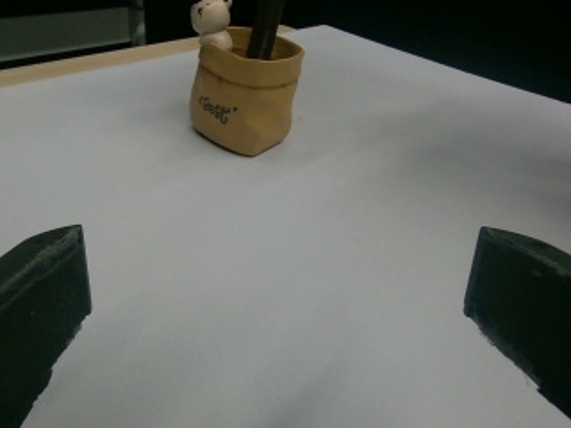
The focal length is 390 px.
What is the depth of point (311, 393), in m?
0.165
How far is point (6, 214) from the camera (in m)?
0.226
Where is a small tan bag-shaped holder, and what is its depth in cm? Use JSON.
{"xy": [243, 88], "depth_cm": 27.3}
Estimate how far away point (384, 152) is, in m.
0.340
